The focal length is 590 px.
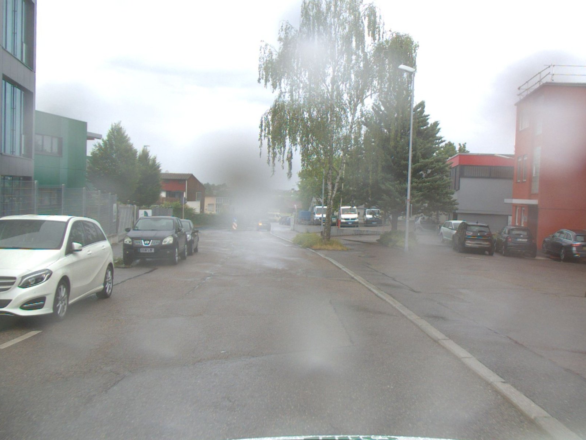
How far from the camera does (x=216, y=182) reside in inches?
2762

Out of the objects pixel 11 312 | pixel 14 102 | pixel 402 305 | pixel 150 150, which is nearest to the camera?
pixel 11 312

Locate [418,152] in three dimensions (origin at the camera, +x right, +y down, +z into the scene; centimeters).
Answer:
(693, -354, 3230)

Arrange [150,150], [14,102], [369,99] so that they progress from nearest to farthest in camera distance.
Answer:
[14,102] < [369,99] < [150,150]

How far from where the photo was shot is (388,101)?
106 ft

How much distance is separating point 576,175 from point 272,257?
20.0 metres

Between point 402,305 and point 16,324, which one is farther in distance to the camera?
point 402,305

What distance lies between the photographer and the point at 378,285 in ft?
46.1

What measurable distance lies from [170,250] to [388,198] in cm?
1520

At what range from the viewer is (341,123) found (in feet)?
108

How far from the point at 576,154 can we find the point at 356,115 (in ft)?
43.1

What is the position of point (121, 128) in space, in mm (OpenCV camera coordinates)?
(-14567, -7420, 51029)

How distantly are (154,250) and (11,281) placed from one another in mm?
11655

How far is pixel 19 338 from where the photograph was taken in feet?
27.0

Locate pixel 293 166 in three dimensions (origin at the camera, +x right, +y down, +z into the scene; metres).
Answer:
(0.03, -2.82, 32.71)

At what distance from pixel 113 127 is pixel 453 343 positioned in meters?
47.7

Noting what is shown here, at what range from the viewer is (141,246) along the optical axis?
65.2ft

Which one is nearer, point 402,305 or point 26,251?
point 26,251

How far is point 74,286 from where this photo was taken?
9.70 metres

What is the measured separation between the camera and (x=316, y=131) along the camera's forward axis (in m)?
29.9

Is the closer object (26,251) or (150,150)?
(26,251)

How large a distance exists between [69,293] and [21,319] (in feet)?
3.42

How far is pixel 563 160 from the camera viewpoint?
3429 cm
